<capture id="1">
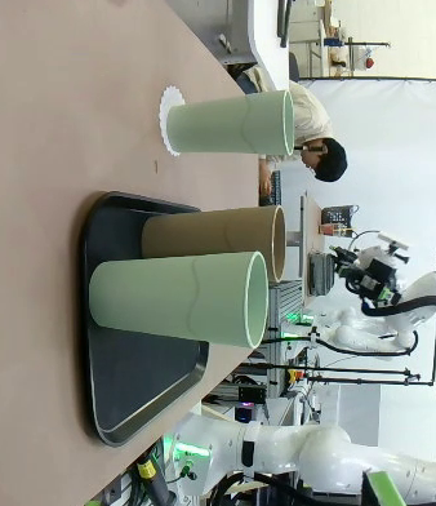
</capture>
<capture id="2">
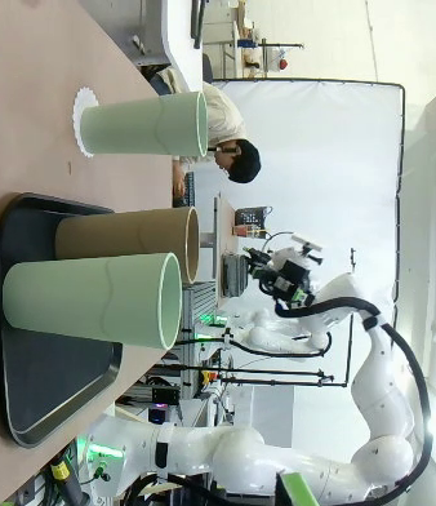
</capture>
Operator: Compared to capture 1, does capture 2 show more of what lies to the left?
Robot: No.
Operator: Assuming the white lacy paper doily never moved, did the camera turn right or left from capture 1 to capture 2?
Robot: Right.
